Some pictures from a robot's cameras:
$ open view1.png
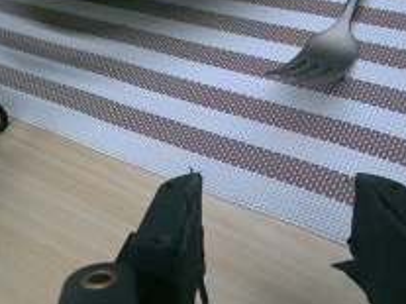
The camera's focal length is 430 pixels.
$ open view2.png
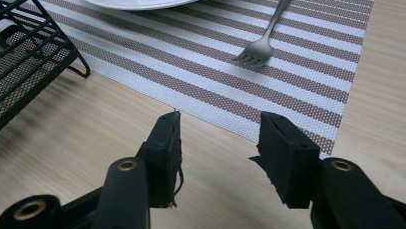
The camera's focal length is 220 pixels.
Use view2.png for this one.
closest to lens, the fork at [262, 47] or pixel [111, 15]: The fork at [262, 47]
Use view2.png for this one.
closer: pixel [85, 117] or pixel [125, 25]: Pixel [85, 117]
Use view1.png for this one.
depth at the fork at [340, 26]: 19 centimeters
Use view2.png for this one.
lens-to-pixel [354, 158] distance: 14 centimeters
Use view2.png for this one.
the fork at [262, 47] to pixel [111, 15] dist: 17 centimeters
